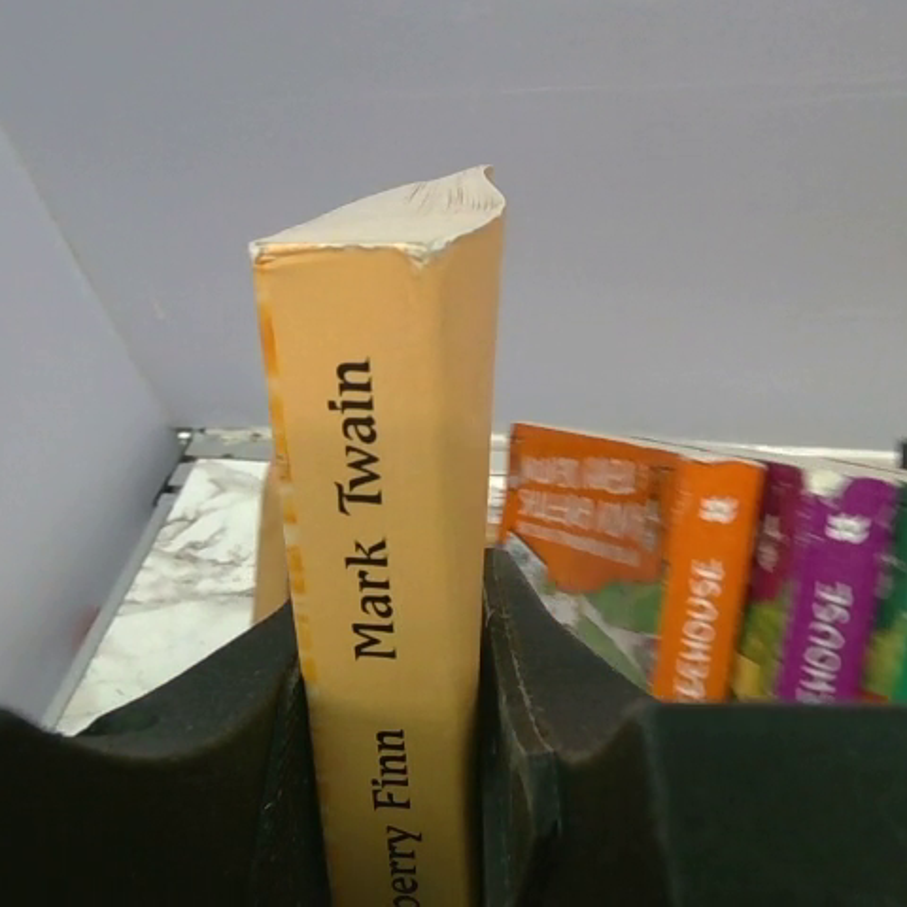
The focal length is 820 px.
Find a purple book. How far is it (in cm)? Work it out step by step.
Location: (847, 499)
Edges: (794, 580), (877, 591)
Size in the image = √((877 - 794)² + (591 - 580)²) = 84 px
Actual size ≈ 1.9 cm
Depth = focal length × actual size / size in the image = 820 × 1.9 / 84 = 18.5 cm
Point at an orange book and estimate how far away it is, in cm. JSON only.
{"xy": [630, 511], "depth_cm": 23.2}
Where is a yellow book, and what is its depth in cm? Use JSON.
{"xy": [380, 274], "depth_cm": 6.9}
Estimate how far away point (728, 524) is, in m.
0.211
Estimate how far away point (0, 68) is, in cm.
43.2
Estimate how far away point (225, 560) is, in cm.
52.9
